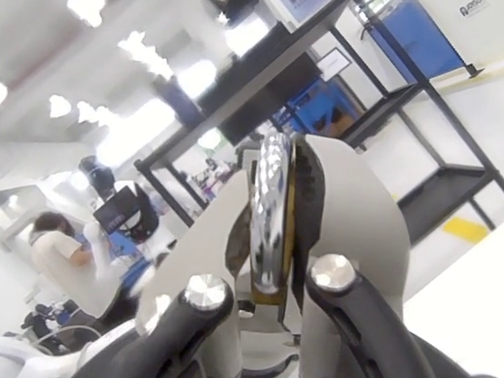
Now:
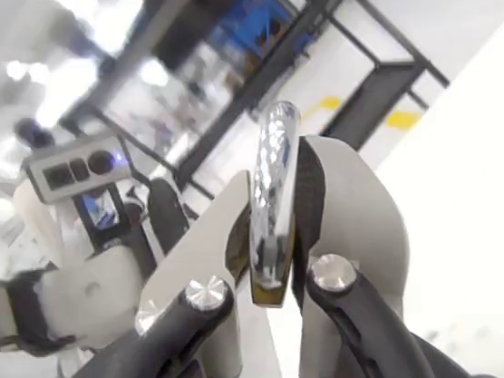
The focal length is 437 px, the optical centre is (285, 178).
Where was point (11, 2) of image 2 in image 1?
[99, 53]
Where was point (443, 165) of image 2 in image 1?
out of view
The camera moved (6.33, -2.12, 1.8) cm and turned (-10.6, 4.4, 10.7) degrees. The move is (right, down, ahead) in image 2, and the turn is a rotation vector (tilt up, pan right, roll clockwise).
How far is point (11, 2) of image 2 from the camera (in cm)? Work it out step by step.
Match in image 1: (99, 53)
Lens distortion: too large to triangulate
Depth by eye ≈ 479.3 cm
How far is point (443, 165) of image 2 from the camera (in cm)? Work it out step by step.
Match in image 1: out of view, so can't triangulate
Depth by eye ≈ 51.0 cm
